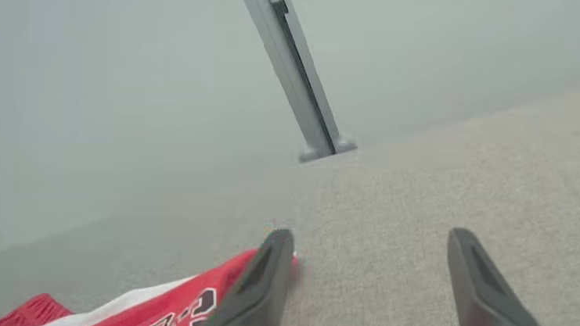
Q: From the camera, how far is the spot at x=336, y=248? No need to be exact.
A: approximately 26 cm
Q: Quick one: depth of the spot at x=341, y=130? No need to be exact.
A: approximately 73 cm
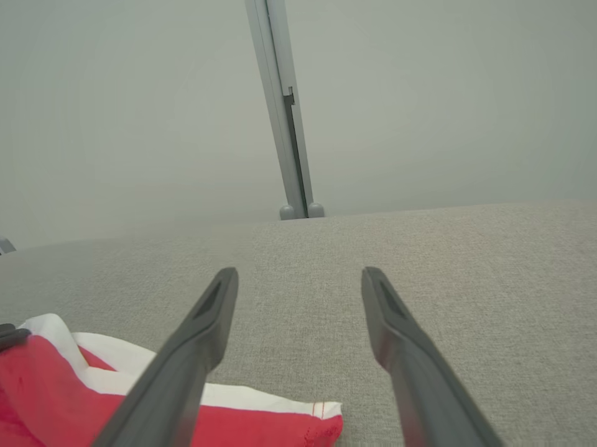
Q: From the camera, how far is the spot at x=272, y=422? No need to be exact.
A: approximately 17 cm
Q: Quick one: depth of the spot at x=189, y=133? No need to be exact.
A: approximately 73 cm
